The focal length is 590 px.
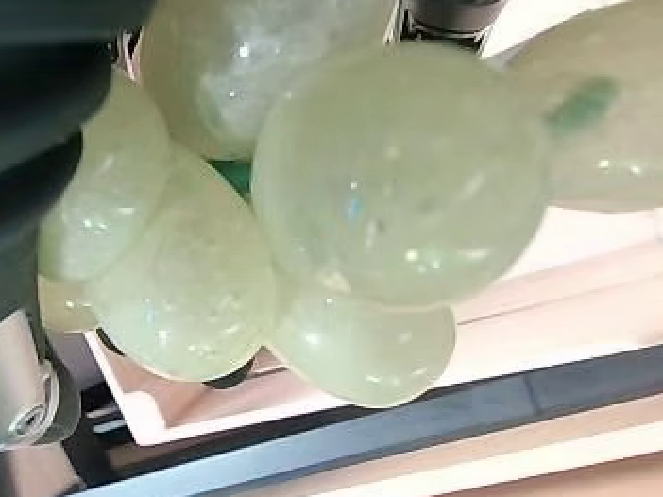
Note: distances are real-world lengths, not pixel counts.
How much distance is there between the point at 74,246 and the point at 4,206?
2.6 cm

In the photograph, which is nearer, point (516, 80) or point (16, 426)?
point (516, 80)

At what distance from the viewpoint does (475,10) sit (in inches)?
4.21

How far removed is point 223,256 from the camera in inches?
3.46

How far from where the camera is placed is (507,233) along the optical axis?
0.09 meters

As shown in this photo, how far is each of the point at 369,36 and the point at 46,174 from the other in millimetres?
49

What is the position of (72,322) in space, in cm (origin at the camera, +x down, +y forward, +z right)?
(1.3, 10.5, -4.8)

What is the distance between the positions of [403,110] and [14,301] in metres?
0.06

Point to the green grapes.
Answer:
[329,205]

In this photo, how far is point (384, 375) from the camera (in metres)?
0.10

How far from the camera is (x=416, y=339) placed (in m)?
0.10

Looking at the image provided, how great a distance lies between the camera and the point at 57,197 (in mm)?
65

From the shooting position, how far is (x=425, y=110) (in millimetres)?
81

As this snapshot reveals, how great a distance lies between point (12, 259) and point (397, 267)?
0.166 ft

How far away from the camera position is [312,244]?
86 millimetres

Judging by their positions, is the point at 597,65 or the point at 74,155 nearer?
the point at 74,155

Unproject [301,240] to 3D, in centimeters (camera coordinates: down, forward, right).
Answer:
(-0.1, 8.6, -0.4)

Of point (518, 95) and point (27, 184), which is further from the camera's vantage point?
point (518, 95)
